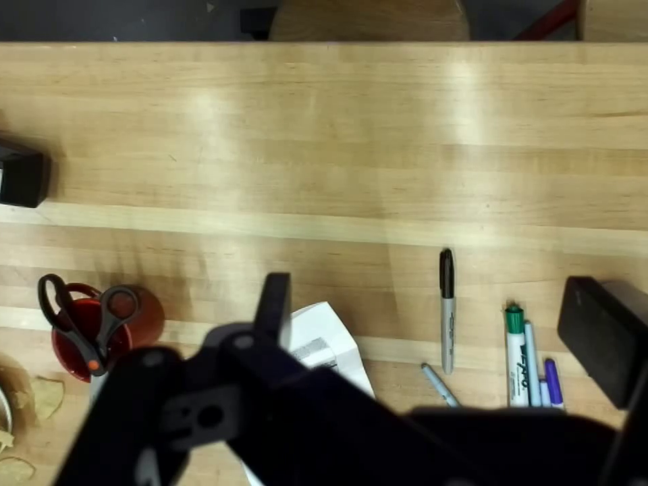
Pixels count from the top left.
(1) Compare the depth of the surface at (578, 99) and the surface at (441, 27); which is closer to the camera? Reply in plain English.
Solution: the surface at (578, 99)
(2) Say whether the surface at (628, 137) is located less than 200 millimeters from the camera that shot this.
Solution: No.
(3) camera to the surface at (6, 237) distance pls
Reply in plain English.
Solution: The depth is 597 millimeters.
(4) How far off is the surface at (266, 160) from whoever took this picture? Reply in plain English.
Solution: About 533 millimeters.
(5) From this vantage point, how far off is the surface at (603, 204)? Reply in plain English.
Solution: Roughly 488 millimeters from the viewpoint.
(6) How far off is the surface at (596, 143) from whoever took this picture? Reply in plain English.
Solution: The surface at (596, 143) sits about 481 millimeters away.
